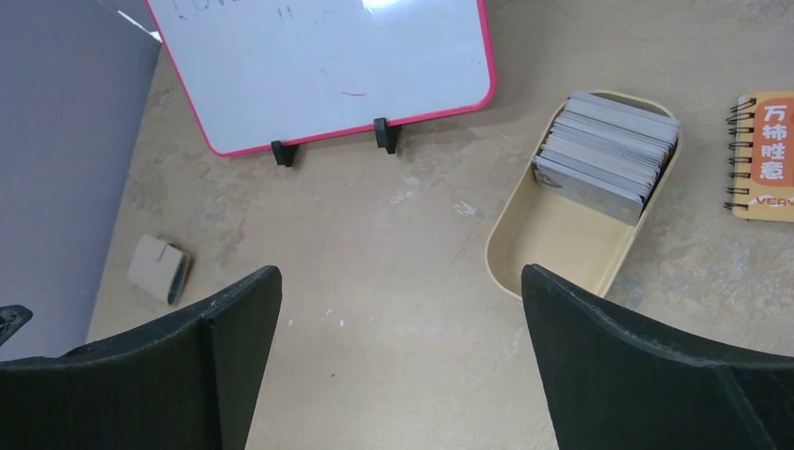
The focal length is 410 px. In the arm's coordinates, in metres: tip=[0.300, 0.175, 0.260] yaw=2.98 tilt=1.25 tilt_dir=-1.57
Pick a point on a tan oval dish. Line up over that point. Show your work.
Tan oval dish: pixel (550, 233)
Where the gripper would land: (524, 327)
Gap right in the image ≈ 0.030 m
Gap up in the image ≈ 0.083 m
Image right, in the arm's axes = (cos(yaw), sin(yaw)) = (cos(2.98), sin(2.98)) = (-0.987, 0.161)
Image up, in the arm's axes = (-sin(yaw), cos(yaw)) = (-0.161, -0.987)
Move = gap right · image right + gap up · image up = 0.030 · (-0.987, 0.161) + 0.083 · (-0.161, -0.987) = (-0.043, -0.077) m
Target = tip + move = (0.300, 0.175) + (-0.043, -0.077) = (0.257, 0.098) m
Distance to move = √((-0.043)² + (-0.077)²) = 0.088 m
Already lined up (within 0.02 m)? 0.088 ≥ 0.02, so no
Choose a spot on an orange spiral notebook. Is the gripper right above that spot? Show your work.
Orange spiral notebook: pixel (762, 112)
Where the gripper would land: (524, 327)
Gap right in the image ≈ 0.199 m
Gap up in the image ≈ 0.154 m
Image right, in the arm's axes = (cos(yaw), sin(yaw)) = (cos(2.98), sin(2.98)) = (-0.987, 0.161)
Image up, in the arm's axes = (-sin(yaw), cos(yaw)) = (-0.161, -0.987)
Move = gap right · image right + gap up · image up = 0.199 · (-0.987, 0.161) + 0.154 · (-0.161, -0.987) = (-0.221, -0.120) m
Target = tip + move = (0.300, 0.175) + (-0.221, -0.120) = (0.079, 0.055) m
Distance to move = √((-0.221)² + (-0.120)²) = 0.251 m
Lined up (within 0.02 m)? 0.251 ≥ 0.02, so no
